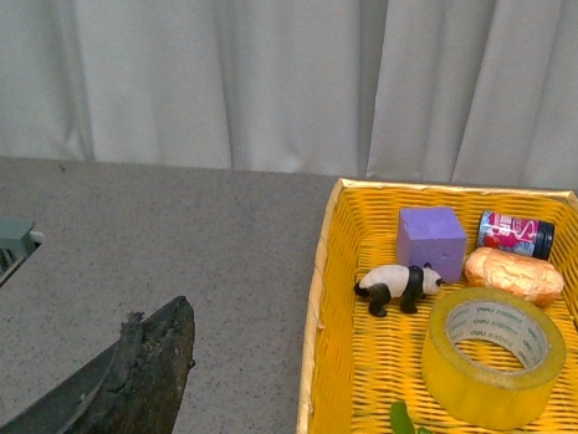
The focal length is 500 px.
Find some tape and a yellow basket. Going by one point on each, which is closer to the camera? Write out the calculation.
Tape: at (484, 396), depth ~ 36.9 cm
Yellow basket: at (363, 360), depth ~ 43.8 cm
Depths: 36.9 < 43.8
Answer: tape
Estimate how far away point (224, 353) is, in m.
0.444
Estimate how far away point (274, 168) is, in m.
0.733
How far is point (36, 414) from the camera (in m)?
0.067
